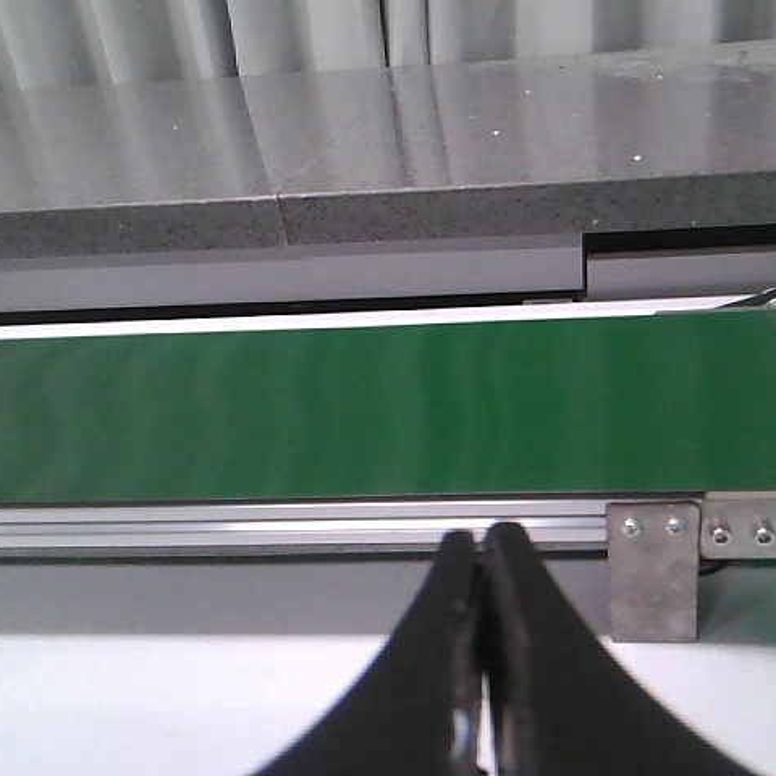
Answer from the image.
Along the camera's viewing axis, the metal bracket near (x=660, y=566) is 30.5 cm out.
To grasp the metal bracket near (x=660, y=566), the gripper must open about 3.3 cm.
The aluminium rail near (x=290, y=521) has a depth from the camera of 31.6 cm.
